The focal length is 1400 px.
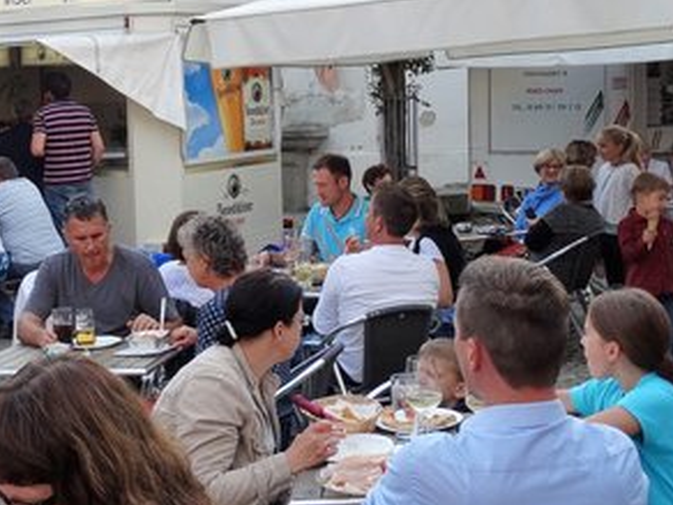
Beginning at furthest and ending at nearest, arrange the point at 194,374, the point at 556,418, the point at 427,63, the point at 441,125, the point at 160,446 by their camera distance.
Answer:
the point at 441,125 → the point at 427,63 → the point at 194,374 → the point at 556,418 → the point at 160,446

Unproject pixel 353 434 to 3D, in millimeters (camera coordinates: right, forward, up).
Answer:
(50, 4095, -531)

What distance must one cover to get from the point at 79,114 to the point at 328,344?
6.73 meters

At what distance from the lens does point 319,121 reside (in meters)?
19.3

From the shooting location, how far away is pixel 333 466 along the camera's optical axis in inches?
148

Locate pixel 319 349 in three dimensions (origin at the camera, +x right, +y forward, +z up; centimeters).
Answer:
(-8, 632, -44)

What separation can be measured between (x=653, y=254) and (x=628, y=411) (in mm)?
4344

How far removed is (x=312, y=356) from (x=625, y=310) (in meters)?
2.46

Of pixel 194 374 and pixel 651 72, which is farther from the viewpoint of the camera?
pixel 651 72

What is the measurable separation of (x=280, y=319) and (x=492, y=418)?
93 cm

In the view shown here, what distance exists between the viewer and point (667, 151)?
51.6 feet

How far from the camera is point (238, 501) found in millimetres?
3504

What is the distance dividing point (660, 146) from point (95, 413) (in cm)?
1433

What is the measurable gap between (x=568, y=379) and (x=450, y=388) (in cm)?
394

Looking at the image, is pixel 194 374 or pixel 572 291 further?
pixel 572 291

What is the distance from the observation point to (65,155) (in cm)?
1228

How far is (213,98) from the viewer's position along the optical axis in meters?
13.3

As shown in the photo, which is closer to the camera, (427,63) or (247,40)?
(247,40)

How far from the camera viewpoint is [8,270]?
10400 millimetres

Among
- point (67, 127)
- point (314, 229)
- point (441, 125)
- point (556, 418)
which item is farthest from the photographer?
point (441, 125)

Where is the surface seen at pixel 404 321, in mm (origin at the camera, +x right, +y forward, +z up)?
(292, 6157, -302)

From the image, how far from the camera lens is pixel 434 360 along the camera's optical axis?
456cm

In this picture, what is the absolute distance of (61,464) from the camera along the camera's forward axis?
2.05 m
